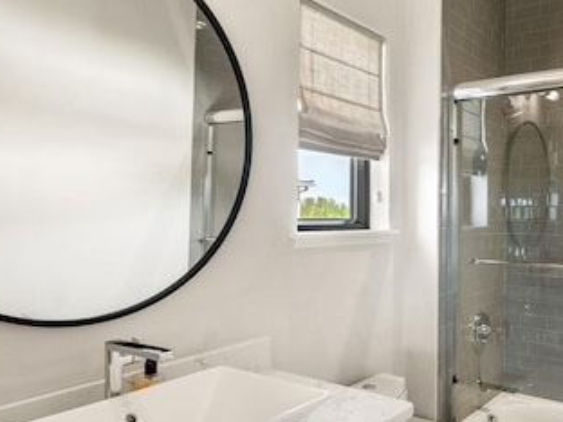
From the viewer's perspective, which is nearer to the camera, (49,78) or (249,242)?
(49,78)

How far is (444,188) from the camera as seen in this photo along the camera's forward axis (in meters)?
2.32

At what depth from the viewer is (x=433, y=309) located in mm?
2307

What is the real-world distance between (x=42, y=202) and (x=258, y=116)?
2.29 feet

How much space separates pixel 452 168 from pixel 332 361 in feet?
3.28

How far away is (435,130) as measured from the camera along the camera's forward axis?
230cm

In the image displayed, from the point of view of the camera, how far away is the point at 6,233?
1.27 m

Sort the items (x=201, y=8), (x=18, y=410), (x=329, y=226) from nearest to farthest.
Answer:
(x=18, y=410) < (x=201, y=8) < (x=329, y=226)

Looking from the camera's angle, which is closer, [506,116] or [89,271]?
[89,271]

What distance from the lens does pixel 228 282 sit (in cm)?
168

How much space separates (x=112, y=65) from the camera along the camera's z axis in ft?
4.73

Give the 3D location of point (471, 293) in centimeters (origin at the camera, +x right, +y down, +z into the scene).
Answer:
(90, 39, 241)

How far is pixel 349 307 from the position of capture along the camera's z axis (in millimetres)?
2098

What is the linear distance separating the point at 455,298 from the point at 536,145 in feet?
2.71

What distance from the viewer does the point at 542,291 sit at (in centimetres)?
243

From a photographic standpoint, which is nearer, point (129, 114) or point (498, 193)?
point (129, 114)

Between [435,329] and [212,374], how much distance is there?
49.0 inches

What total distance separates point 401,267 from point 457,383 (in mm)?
589

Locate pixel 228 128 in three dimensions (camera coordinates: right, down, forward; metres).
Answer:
(-0.14, -0.25, 1.67)

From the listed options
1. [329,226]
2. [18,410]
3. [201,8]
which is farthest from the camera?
[329,226]

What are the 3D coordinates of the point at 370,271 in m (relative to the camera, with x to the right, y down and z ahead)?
(0.38, 0.25, 2.20)

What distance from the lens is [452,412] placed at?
2.33 m

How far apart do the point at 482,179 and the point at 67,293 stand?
1821 millimetres
